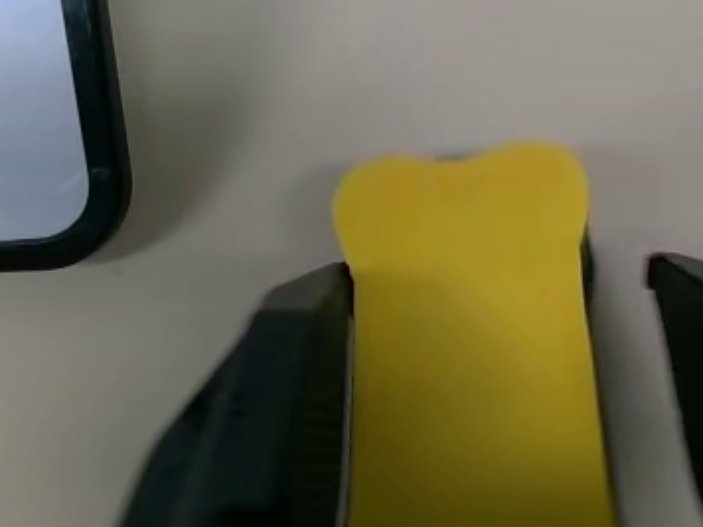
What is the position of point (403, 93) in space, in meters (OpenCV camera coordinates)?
(0.008, -0.026, 0.120)

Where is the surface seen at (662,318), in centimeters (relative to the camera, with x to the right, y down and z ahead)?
(4.1, 0.7, 9.9)

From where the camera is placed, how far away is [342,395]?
0.308ft

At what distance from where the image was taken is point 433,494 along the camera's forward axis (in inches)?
3.66

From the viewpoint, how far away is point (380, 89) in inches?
4.74

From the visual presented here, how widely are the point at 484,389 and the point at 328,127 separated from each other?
0.049 m

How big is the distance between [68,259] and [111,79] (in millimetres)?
25

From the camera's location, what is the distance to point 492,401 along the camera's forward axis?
9.5 cm

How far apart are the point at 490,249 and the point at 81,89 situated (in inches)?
2.26

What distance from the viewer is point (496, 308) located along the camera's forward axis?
97mm

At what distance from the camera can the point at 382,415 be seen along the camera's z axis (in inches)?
3.83

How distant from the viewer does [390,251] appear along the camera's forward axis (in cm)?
10.1

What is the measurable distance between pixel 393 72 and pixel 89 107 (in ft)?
0.146

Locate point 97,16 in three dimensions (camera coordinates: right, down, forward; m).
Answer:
(-0.033, -0.032, 0.103)

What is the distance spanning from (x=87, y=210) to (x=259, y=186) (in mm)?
26

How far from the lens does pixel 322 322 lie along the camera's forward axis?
0.086 metres

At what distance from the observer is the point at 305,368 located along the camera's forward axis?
0.253ft
